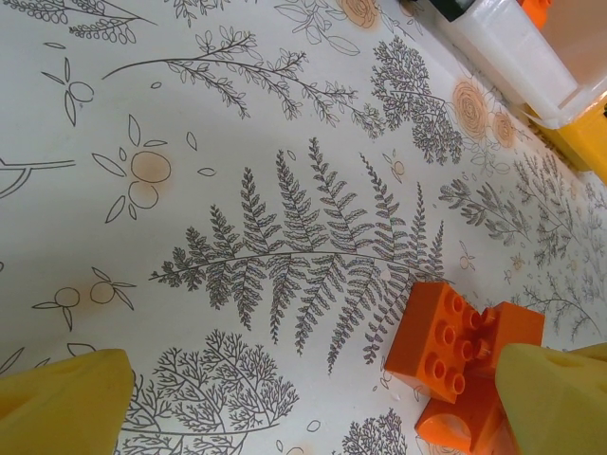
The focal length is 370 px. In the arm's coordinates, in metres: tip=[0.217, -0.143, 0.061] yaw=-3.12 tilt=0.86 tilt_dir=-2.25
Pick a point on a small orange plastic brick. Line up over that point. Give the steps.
Small orange plastic brick: pixel (431, 351)
Spot straight below the gripper: (231, 342)
Offset right in the image ≈ 0.088 m
Offset up in the image ≈ -0.010 m
Image right, in the arm's axes = (cos(yaw), sin(yaw)) = (cos(-3.12), sin(-3.12)) = (-1.000, -0.022)
Image up, in the arm's axes = (-sin(yaw), cos(yaw)) = (0.022, -1.000)
Move = offset right · image right + offset up · image up = 0.088 · (-1.000, -0.022) + (-0.010) · (0.022, -1.000) = (-0.088, 0.008) m
Target = tip + move = (0.217, -0.143) + (-0.088, 0.008) = (0.129, -0.135) m
Distance to move = √((-0.088)² + 0.008²) = 0.088 m
Lined up before the move (within 0.02 m)? 0.088 ≥ 0.02, so no
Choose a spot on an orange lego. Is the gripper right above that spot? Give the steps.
Orange lego: pixel (470, 426)
Spot straight below the gripper: (231, 342)
Offset right in the image ≈ 0.102 m
Offset up in the image ≈ -0.042 m
Image right, in the arm's axes = (cos(yaw), sin(yaw)) = (cos(-3.12), sin(-3.12)) = (-1.000, -0.022)
Image up, in the arm's axes = (-sin(yaw), cos(yaw)) = (0.022, -1.000)
Move = offset right · image right + offset up · image up = 0.102 · (-1.000, -0.022) + (-0.042) · (0.022, -1.000) = (-0.103, 0.040) m
Target = tip + move = (0.217, -0.143) + (-0.103, 0.040) = (0.114, -0.103) m
Distance to move = √((-0.103)² + 0.040²) = 0.110 m
Lined up (within 0.02 m)? 0.110 ≥ 0.02, so no
